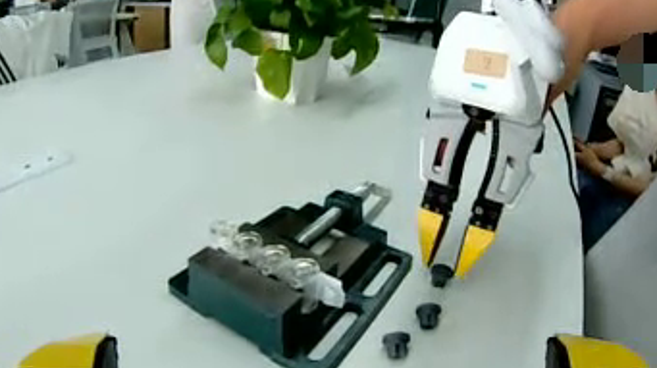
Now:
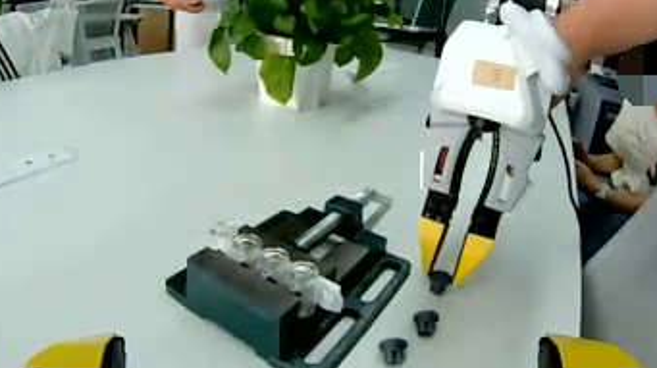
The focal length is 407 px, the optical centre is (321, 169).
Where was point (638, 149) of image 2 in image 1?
[639, 135]
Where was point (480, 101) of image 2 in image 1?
[473, 89]
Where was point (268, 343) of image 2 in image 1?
[271, 341]
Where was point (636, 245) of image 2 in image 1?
[637, 233]
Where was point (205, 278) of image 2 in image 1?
[206, 277]
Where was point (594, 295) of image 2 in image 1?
[595, 283]
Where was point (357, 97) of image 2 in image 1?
[354, 89]
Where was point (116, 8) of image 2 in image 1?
[111, 8]
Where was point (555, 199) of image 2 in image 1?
[557, 190]
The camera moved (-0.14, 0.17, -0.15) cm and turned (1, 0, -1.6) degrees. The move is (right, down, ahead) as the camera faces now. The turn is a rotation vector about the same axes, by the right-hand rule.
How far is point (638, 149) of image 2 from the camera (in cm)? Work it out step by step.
In image 1: (639, 135)
Lens distortion: too large to triangulate
Depth by eye ≈ 91.4 cm
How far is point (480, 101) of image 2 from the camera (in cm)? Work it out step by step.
In image 1: (473, 89)
Lens distortion: too large to triangulate
Depth by eye ≈ 21.3 cm
